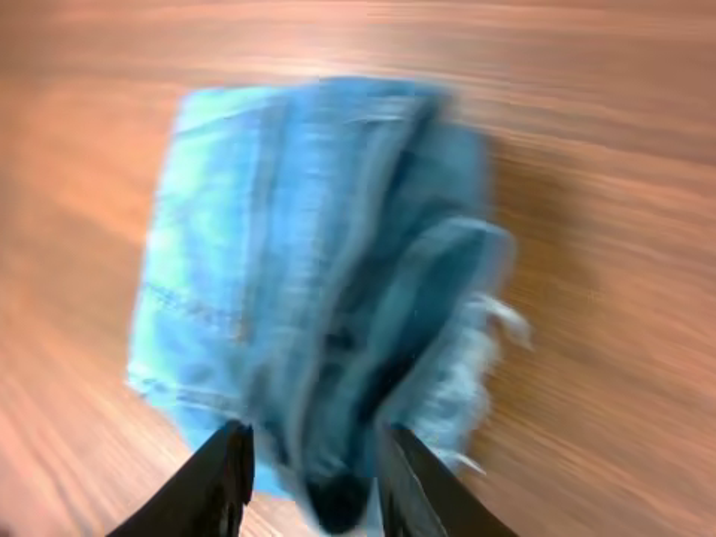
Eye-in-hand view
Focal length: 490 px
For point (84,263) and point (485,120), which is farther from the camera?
Out of point (84,263) and point (485,120), the one further from the camera is point (84,263).

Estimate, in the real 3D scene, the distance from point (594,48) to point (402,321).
Point (402,321) lies at a distance from point (594,48) of about 16 centimeters.

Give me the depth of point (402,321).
Looking through the camera, point (402,321) is about 23 centimeters away.

